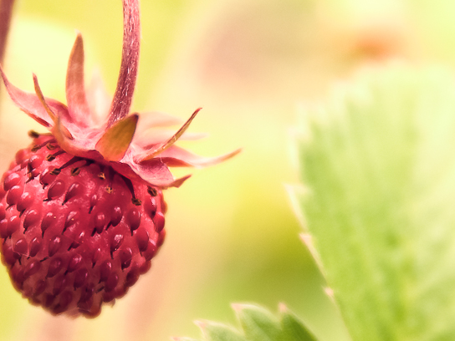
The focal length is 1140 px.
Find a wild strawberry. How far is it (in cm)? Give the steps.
Pixel: (84, 197)
Edge pixels: (57, 313), (79, 37)
Span in pixels = √((79 − 57)² + (313 − 37)²) = 277 px
Actual span ≈ 1.7 cm
Depth = focal length × actual span / span in pixels = 1140 × 1.7 / 277 = 7.0 cm
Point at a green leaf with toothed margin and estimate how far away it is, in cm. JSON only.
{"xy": [431, 255], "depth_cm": 8.9}
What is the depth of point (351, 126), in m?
0.10
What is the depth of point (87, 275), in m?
0.07
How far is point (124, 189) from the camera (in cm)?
6.9
